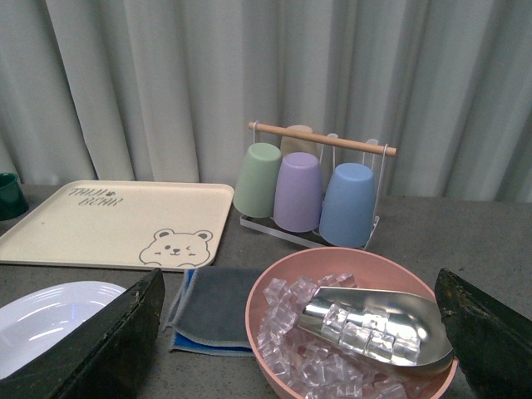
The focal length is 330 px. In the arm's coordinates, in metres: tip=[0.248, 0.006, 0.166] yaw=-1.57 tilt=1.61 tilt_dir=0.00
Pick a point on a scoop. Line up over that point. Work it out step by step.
Scoop: at (366, 320)
Where the gripper would land: below the image
Gap right in the image ~ 0.085 m
Gap up in the image ~ 0.156 m
Image right, in the arm's axes = (cos(yaw), sin(yaw)) = (cos(-1.57), sin(-1.57)) = (0.001, -1.000)
Image up, in the arm's axes = (-sin(yaw), cos(yaw)) = (1.000, 0.001)
Move = gap right * image right + gap up * image up = 0.085 * (0.001, -1.000) + 0.156 * (1.000, 0.001) = (0.156, -0.085) m
Target = tip + move = (0.248, 0.006) + (0.156, -0.085) = (0.404, -0.079) m
Length of the move = sqrt(0.156**2 + (-0.085)**2) = 0.178 m
Lined up before moving (within 0.02 m)? 0.178 >= 0.02, so no
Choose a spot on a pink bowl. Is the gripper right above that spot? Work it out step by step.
Pink bowl: at (269, 295)
Where the gripper would land: below the image
Gap right in the image ~ -0.010 m
Gap up in the image ~ 0.197 m
Image right, in the arm's axes = (cos(yaw), sin(yaw)) = (cos(-1.57), sin(-1.57)) = (0.001, -1.000)
Image up, in the arm's axes = (-sin(yaw), cos(yaw)) = (1.000, 0.001)
Move = gap right * image right + gap up * image up = -0.010 * (0.001, -1.000) + 0.197 * (1.000, 0.001) = (0.197, 0.010) m
Target = tip + move = (0.248, 0.006) + (0.197, 0.010) = (0.445, 0.016) m
Length of the move = sqrt(0.197**2 + 0.010**2) = 0.197 m
Lined up (within 0.02 m)? 0.197 >= 0.02, so no
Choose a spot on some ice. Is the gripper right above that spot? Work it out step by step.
Ice: at (287, 328)
Where the gripper would land: below the image
Gap right in the image ~ 0.007 m
Gap up in the image ~ 0.163 m
Image right, in the arm's axes = (cos(yaw), sin(yaw)) = (cos(-1.57), sin(-1.57)) = (0.001, -1.000)
Image up, in the arm's axes = (-sin(yaw), cos(yaw)) = (1.000, 0.001)
Move = gap right * image right + gap up * image up = 0.007 * (0.001, -1.000) + 0.163 * (1.000, 0.001) = (0.163, -0.007) m
Target = tip + move = (0.248, 0.006) + (0.163, -0.007) = (0.411, -0.001) m
Length of the move = sqrt(0.163**2 + (-0.007)**2) = 0.163 m
Lined up (within 0.02 m)? 0.163 >= 0.02, so no
